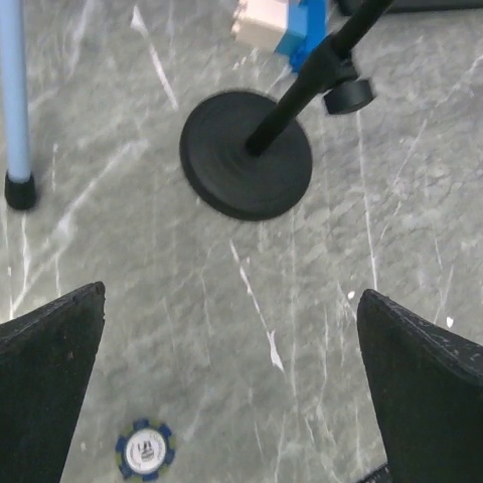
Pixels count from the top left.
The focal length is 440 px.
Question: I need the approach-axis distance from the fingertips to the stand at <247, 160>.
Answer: approx. 7.6 in

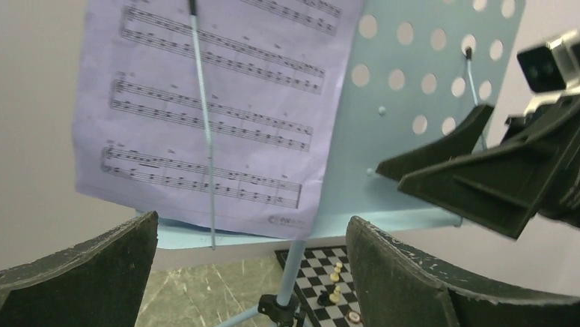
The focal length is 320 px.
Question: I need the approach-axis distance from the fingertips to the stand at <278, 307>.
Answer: approx. 2.9 in

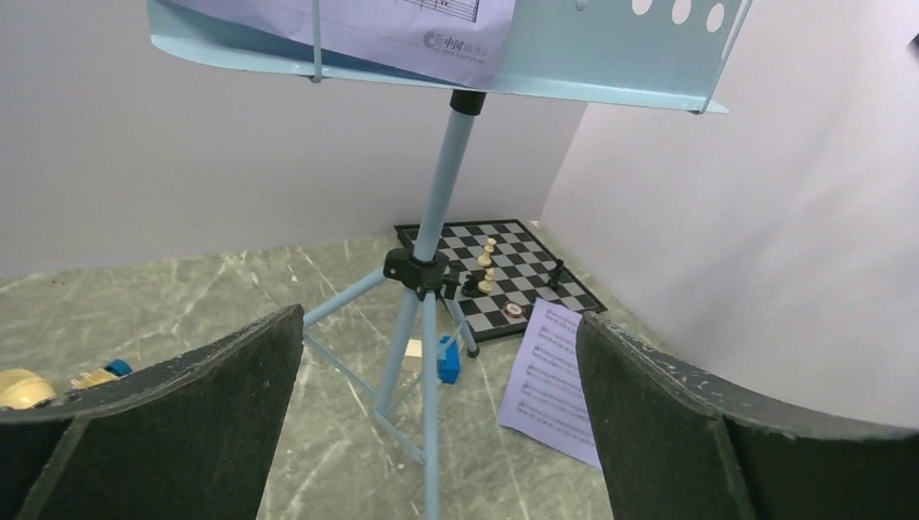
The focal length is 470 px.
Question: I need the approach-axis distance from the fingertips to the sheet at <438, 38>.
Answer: approx. 5.8 in

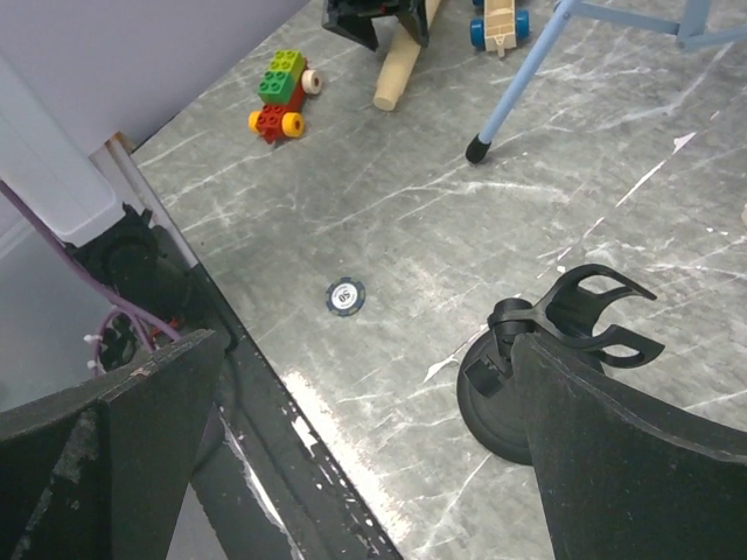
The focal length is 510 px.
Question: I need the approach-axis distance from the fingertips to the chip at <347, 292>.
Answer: approx. 8.8 in

